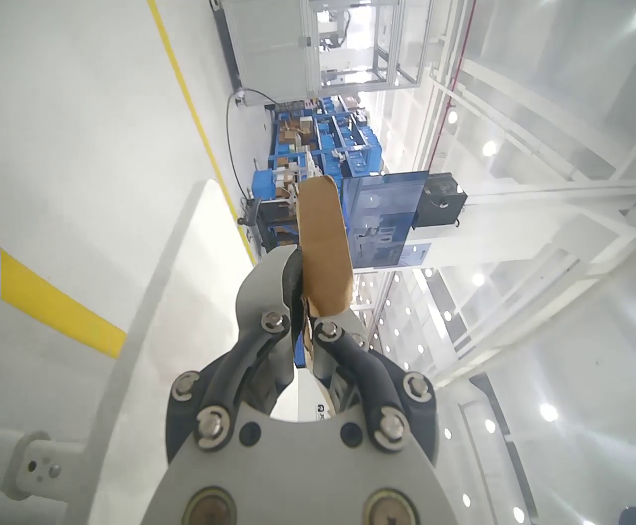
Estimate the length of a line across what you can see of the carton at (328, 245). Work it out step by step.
Actual span ≈ 2.5 cm
Endpoints: (301, 247), (348, 244)
Span in pixels = sqrt((348 - 301)^2 + (247 - 244)^2) = 47 px
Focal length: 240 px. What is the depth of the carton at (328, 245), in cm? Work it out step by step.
Depth = focal length * actual span / span in pixels = 240 * 2.5 / 47 = 12.8 cm
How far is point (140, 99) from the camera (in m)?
1.027
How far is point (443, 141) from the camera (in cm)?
525.5
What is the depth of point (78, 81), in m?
0.703
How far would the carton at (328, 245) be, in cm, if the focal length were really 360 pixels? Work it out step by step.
Depth = focal length * actual span / span in pixels = 360 * 2.5 / 47 = 19.1 cm
